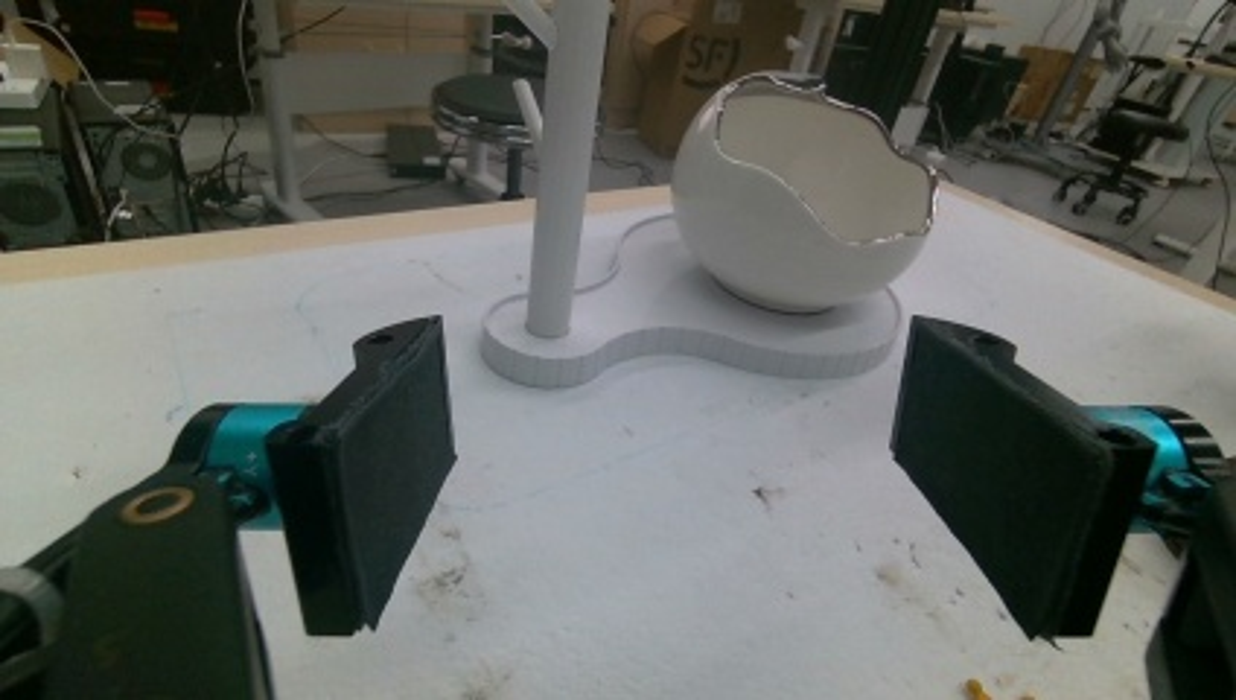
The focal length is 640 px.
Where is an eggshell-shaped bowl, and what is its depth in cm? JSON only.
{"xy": [782, 240], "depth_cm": 29.0}
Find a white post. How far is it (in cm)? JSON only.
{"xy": [572, 147], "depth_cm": 24.1}
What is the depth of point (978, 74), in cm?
331.0
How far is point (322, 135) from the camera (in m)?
2.244
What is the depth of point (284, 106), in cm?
157.6
